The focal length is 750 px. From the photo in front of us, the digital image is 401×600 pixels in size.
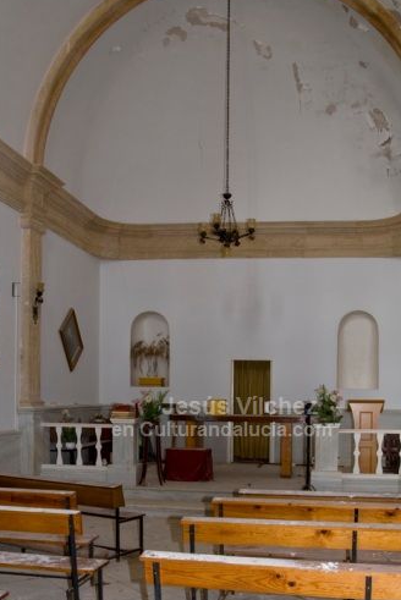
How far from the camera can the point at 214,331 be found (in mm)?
15081

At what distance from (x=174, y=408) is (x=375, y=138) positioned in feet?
21.4

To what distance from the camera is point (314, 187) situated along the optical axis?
14.9 meters

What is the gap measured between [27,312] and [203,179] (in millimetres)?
5304

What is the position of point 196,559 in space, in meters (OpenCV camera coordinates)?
(-0.02, 1.41, 4.04)

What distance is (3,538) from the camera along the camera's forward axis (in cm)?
638

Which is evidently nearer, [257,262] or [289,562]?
[289,562]

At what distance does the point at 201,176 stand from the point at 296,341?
386cm

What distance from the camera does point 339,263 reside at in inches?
582

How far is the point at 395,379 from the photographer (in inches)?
566

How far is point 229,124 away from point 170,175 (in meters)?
1.59

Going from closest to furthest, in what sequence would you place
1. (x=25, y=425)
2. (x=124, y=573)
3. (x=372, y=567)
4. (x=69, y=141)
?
(x=372, y=567)
(x=124, y=573)
(x=25, y=425)
(x=69, y=141)

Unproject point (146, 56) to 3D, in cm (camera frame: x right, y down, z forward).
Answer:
(-102, -455, 1411)

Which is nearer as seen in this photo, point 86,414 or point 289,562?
point 289,562

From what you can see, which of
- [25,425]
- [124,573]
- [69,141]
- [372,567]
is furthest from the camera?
[69,141]

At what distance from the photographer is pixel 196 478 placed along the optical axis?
37.6 ft

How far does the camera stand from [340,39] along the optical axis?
1319cm

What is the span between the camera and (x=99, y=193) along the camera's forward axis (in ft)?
50.1

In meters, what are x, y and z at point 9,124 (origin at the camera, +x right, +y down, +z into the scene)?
(-2.82, -2.59, 11.13)

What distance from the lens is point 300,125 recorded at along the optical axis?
579 inches

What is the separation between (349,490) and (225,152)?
7.39m

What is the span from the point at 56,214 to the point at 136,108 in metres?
3.12

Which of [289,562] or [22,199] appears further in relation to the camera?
[22,199]
